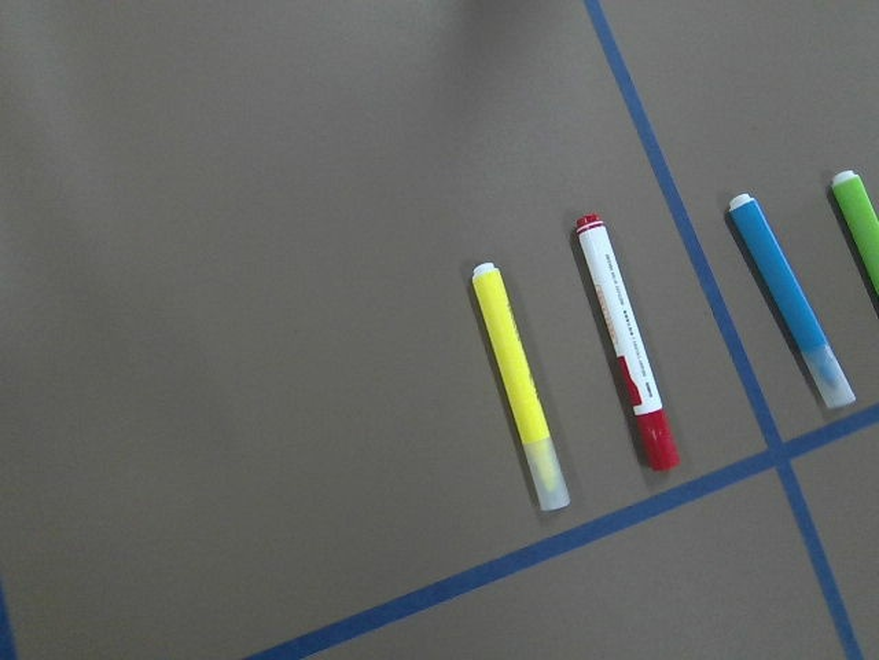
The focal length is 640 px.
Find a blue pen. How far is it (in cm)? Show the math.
Position in the image: (828, 377)
Endpoints: (738, 196), (843, 404)
Apparent span = √((843 - 738)² + (404 - 196)²) = 233 px
Physical span ≈ 13.3 cm
Distance from the camera = focal length · physical span / apparent span = 640 · 13.3 / 233 = 36.5 cm
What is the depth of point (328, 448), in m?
0.324
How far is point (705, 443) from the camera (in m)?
0.356
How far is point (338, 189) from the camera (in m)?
0.349
